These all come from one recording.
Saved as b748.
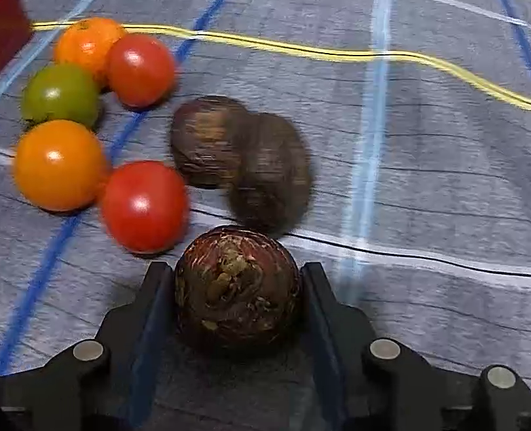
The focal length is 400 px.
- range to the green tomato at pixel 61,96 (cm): 14
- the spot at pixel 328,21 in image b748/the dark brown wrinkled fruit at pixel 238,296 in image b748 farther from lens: spot at pixel 328,21 in image b748
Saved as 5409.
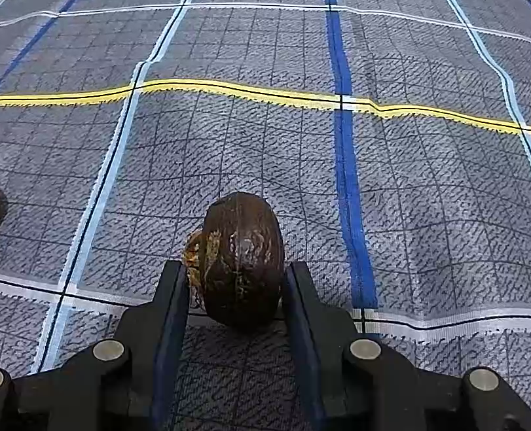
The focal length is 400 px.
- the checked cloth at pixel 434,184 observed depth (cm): 16
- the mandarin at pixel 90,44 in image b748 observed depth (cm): 16
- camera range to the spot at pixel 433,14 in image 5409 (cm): 25
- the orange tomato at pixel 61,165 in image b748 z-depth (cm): 13
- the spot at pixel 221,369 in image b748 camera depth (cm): 12
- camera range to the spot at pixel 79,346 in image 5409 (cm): 12
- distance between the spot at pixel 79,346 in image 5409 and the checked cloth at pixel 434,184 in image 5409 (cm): 15
